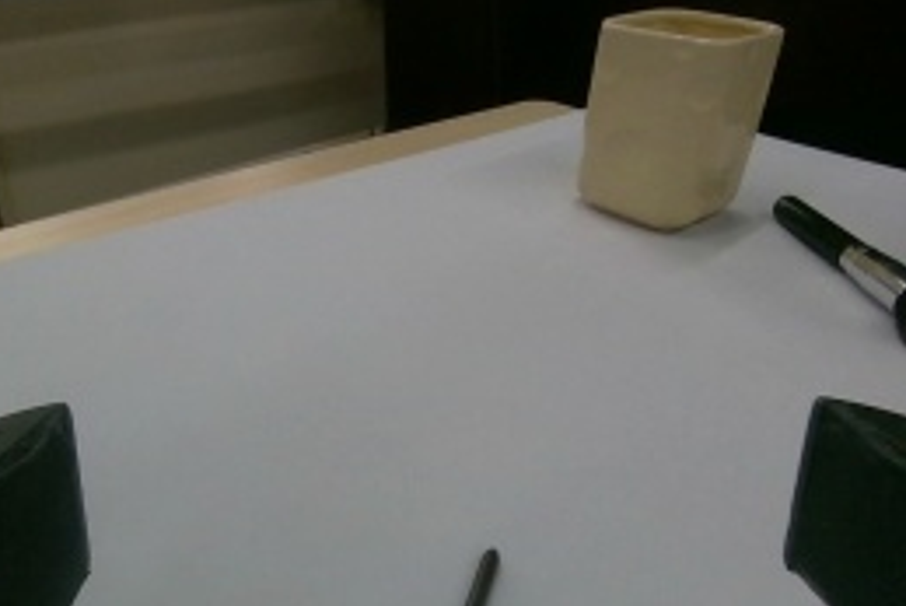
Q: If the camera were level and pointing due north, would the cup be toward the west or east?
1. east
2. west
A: 1.
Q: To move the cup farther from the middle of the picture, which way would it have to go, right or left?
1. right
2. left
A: 1.
